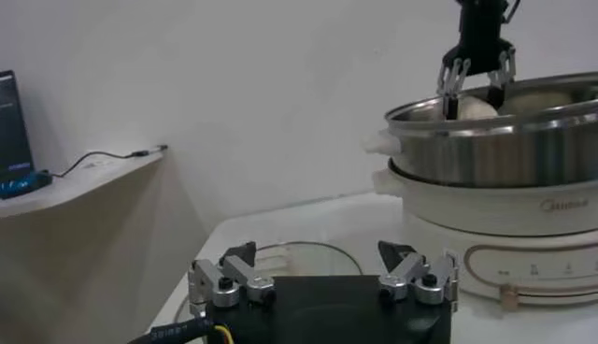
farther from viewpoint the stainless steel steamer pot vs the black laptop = black laptop
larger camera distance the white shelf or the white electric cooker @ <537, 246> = white shelf
